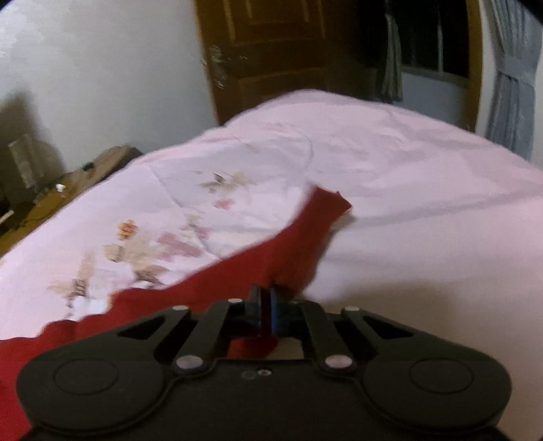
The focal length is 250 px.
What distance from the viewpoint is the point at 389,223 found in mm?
200

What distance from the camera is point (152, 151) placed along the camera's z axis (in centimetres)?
104.5

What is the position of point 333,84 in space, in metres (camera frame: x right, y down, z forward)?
(0.378, -0.799, 1.202)

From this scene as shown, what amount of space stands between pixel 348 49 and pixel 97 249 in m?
1.518

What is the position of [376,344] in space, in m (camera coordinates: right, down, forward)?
(0.031, 0.032, 0.061)

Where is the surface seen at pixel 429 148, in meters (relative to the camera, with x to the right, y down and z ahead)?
(0.209, -0.103, 0.261)

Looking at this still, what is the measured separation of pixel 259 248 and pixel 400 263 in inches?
4.29

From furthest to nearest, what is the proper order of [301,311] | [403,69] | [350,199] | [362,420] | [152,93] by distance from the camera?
[403,69] → [152,93] → [350,199] → [301,311] → [362,420]

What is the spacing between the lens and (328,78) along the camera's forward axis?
3.816 ft

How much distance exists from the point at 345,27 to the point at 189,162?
52.29 inches

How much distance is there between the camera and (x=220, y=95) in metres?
0.964

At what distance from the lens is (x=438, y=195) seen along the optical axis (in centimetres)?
20.6

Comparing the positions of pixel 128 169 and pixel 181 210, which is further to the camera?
pixel 128 169

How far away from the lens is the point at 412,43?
1758 mm

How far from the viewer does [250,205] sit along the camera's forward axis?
27.5 centimetres

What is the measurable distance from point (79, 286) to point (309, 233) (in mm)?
256

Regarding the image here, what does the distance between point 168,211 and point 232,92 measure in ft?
2.911

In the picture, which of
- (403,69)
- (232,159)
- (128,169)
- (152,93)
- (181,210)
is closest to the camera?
(181,210)

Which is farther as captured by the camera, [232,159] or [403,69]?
[403,69]

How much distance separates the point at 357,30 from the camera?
3.512 feet

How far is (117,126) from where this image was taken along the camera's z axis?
0.894m

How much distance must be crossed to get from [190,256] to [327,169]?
0.183m

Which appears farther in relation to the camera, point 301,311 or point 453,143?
point 453,143
